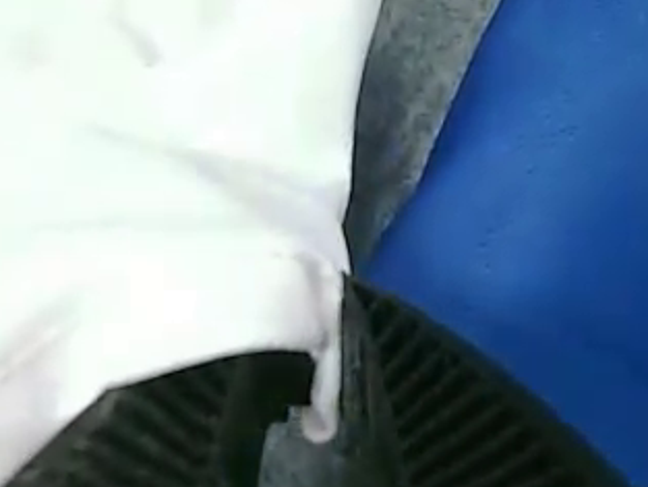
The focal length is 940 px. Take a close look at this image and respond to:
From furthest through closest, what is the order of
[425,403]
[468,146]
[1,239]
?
[468,146] → [1,239] → [425,403]

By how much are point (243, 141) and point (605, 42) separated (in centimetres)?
6.5

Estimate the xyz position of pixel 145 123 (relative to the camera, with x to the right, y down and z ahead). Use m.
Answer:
(-0.025, -0.017, 0.136)

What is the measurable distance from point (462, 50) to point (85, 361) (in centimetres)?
9.4

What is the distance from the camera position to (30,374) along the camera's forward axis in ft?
0.397

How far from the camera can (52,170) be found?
12.9cm

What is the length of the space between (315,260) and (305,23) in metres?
0.038

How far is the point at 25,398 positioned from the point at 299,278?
37 millimetres

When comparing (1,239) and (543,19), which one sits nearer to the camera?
(1,239)

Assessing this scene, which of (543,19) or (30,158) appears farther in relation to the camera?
(543,19)

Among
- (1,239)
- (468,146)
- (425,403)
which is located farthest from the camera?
(468,146)

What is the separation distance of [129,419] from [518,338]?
63 millimetres

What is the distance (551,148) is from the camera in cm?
14.8

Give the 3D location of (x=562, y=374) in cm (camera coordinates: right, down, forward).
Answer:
(3.6, 2.0, 14.1)

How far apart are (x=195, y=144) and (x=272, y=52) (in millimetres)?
18

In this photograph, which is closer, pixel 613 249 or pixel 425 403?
pixel 425 403

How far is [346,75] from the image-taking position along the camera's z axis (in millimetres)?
143

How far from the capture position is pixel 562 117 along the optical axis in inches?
5.91

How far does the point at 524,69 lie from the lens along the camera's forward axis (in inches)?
6.10

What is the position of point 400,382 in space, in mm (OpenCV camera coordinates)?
(9, 16, 108)

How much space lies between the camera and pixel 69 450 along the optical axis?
0.098 m

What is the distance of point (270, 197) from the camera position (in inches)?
5.35

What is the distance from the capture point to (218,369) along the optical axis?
0.112 meters
